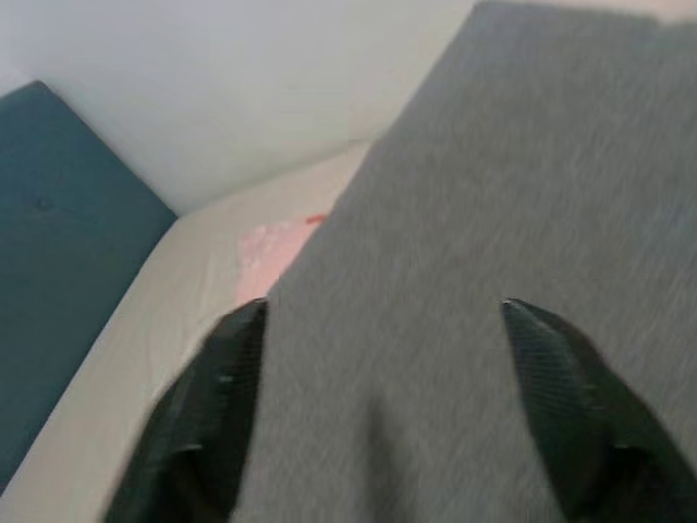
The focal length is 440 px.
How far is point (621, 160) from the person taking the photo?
0.612 feet

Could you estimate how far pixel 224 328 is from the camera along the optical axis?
0.09 metres

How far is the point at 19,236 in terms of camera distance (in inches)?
34.06

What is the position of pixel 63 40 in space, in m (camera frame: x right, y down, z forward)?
(-0.580, -0.441, 0.885)

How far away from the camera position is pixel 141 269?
1.06 meters

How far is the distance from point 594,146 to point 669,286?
73 mm

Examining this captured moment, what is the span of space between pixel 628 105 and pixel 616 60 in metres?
0.04

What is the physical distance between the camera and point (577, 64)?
22.7cm

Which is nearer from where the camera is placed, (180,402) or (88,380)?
(180,402)

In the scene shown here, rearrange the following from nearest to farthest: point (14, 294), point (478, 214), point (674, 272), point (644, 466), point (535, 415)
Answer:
point (644, 466) → point (535, 415) → point (674, 272) → point (478, 214) → point (14, 294)

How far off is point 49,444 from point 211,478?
954 mm

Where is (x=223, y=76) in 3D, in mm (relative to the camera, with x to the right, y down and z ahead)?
(-244, -352, 848)

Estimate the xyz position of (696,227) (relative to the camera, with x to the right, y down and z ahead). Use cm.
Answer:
(12.8, -1.2, 16.2)

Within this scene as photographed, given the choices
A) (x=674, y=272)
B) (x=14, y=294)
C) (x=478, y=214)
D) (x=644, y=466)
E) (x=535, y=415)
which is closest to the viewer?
(x=644, y=466)

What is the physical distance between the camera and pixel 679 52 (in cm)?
20.9

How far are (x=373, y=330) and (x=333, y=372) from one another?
0.03m

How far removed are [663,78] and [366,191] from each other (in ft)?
0.50

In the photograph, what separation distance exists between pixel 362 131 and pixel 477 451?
76.6 centimetres

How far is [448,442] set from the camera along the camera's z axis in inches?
6.23

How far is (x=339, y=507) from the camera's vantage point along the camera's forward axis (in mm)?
173

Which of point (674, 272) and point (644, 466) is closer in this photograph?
point (644, 466)

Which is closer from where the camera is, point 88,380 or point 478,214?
point 478,214

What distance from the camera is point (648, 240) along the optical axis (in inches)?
6.49
